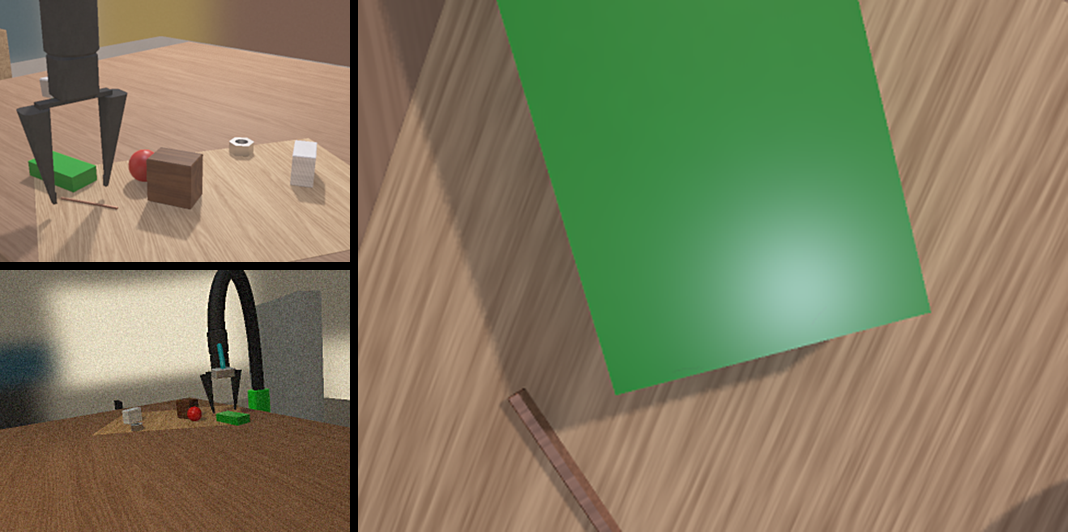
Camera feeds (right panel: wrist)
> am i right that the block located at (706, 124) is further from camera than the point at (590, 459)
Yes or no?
no
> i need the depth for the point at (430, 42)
roughly 0.118 metres
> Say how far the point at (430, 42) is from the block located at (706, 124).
roughly 0.050 metres
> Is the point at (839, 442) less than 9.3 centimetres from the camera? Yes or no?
no
